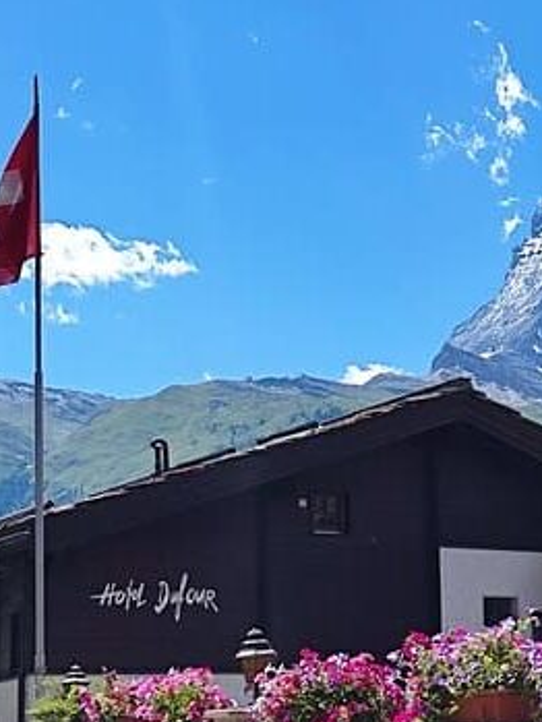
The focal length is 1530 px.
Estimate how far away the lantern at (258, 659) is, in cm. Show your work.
Endpoints: (239, 669), (270, 639)
True size ≈ 28.1 cm
Size in pixels = √((270 − 239)² + (669 − 639)²) = 43 px
Distance = focal length × true size / size in pixels = 1530 × 28.1 / 43 = 999.8 cm
